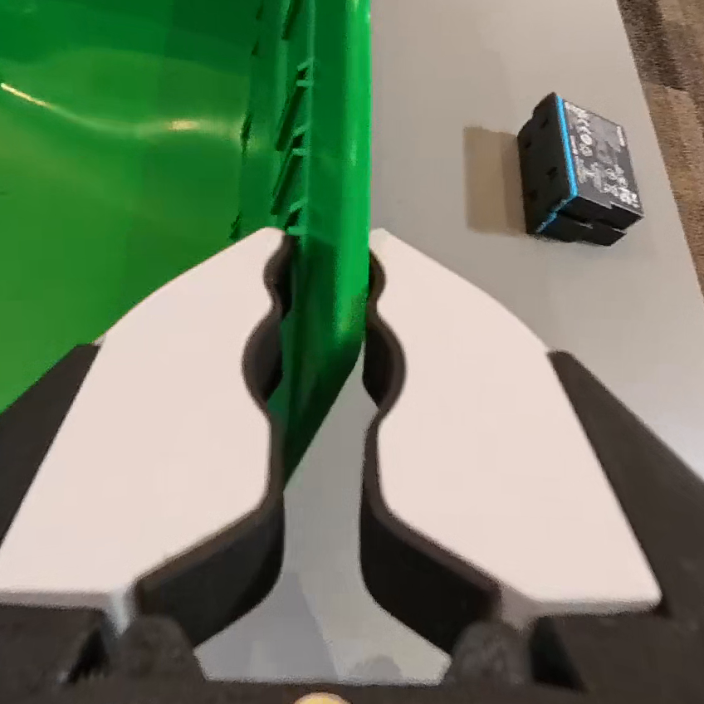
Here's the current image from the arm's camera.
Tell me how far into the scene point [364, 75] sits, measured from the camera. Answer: Maybe 5 in.
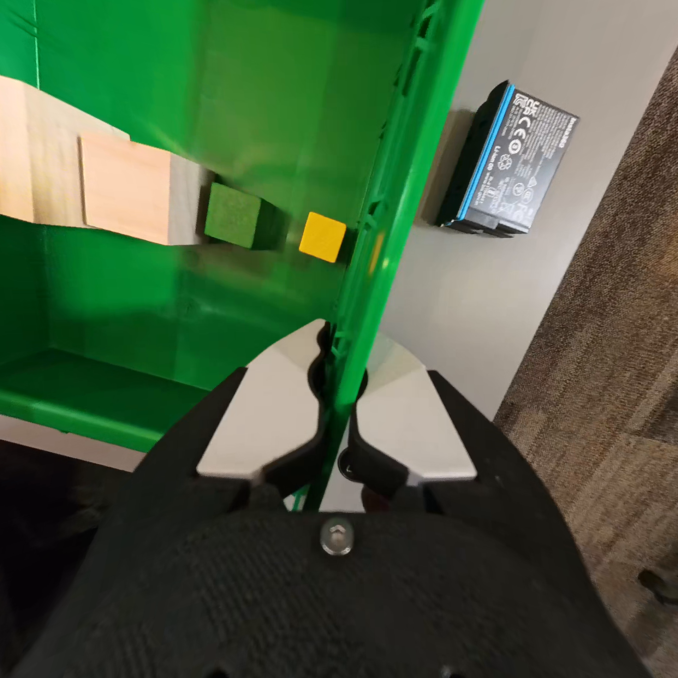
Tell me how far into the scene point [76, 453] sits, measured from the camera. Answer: Maybe 9 in.
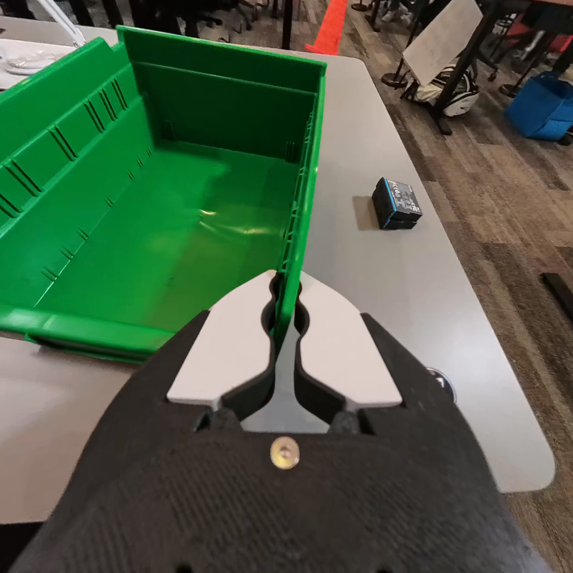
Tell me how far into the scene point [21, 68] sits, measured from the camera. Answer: Maybe 14 in.
